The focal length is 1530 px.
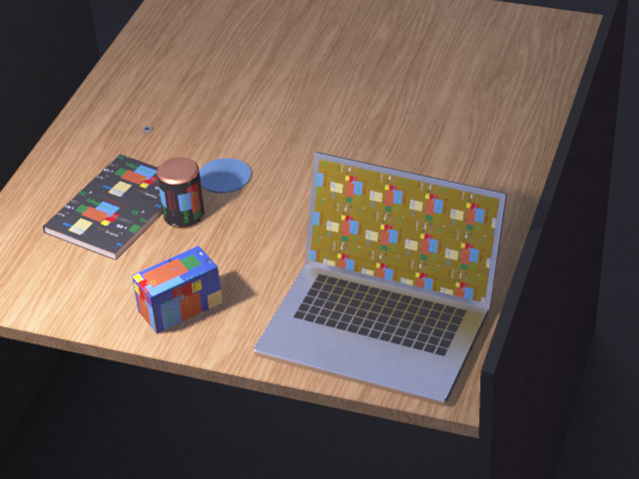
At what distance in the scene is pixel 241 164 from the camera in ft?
9.327

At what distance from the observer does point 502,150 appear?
2.843 m

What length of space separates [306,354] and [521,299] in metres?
0.356

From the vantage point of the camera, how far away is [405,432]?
3.543 metres

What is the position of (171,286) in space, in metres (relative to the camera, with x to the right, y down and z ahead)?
(-0.241, 0.077, 2.482)

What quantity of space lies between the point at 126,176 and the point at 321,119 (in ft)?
1.314

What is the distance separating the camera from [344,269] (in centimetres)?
258.8

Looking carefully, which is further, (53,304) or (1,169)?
(1,169)

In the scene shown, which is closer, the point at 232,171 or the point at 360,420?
the point at 232,171

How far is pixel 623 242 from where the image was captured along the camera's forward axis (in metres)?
3.999

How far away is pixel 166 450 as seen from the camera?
3.537 m

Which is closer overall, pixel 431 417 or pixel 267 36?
pixel 431 417

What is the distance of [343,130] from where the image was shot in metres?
2.912

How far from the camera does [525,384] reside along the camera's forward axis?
262.0 cm

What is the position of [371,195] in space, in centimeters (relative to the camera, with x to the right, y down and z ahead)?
(8.7, -7.3, 252.2)

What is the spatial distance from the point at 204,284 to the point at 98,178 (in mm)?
410

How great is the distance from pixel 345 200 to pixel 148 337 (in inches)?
15.71
